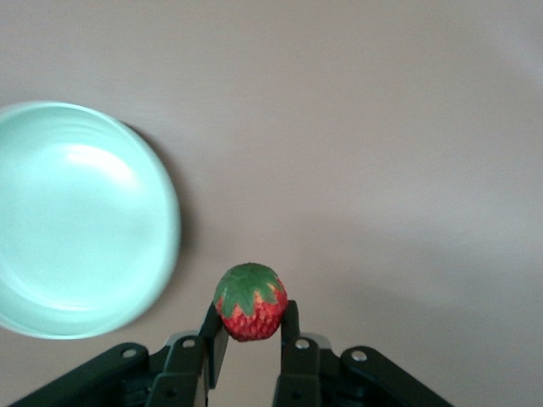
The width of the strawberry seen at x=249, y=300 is 29 millimetres.
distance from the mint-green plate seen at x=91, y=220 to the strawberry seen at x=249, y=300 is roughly 218 millimetres
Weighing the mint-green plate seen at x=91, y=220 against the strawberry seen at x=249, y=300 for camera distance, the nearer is the strawberry.
